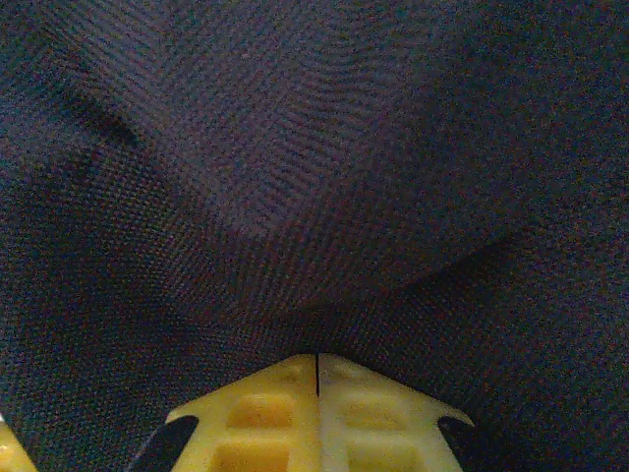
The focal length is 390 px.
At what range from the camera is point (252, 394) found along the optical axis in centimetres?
7.2

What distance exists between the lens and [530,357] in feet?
0.211

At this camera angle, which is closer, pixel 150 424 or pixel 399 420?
pixel 399 420

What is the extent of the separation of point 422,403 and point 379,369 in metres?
0.014

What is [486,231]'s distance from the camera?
0.063 metres

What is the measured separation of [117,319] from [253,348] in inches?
1.29

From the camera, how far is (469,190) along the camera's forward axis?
2.37 inches

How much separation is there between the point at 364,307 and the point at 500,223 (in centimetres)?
3.2

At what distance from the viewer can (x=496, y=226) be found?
6.3 centimetres

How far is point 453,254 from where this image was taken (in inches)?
2.56

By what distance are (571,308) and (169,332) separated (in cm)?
8.2

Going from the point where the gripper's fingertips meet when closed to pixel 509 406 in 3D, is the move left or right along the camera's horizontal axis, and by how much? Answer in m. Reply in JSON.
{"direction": "right", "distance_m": 0.033}

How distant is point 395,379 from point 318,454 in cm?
2.9

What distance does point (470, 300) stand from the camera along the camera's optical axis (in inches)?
2.74

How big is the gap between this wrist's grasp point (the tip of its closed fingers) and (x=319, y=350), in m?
0.010

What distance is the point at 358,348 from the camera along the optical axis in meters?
0.083

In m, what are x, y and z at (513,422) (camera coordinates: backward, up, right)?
(-0.066, -0.032, 0.035)

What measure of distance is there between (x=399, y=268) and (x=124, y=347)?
0.224 ft

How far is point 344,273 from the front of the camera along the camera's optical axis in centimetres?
6.8

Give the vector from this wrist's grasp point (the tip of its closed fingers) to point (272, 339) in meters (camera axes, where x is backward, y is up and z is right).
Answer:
(0.006, 0.010, -0.010)

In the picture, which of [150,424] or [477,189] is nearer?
[477,189]

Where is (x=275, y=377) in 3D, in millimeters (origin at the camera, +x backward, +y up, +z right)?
(-78, -29, -7)

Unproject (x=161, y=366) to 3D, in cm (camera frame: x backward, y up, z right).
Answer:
(-9.3, -3.2, -3.7)
